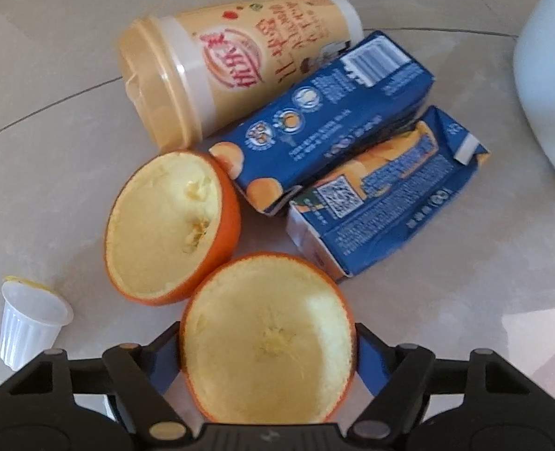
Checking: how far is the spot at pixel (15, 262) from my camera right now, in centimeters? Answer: 17.0 cm.
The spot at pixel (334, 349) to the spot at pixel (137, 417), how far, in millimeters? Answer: 76 mm.
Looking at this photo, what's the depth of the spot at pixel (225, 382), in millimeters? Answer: 118 mm.
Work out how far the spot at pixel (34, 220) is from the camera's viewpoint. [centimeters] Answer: 17.6 cm.
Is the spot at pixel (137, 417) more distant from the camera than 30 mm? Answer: Yes.
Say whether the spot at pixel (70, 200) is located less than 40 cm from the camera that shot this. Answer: Yes.
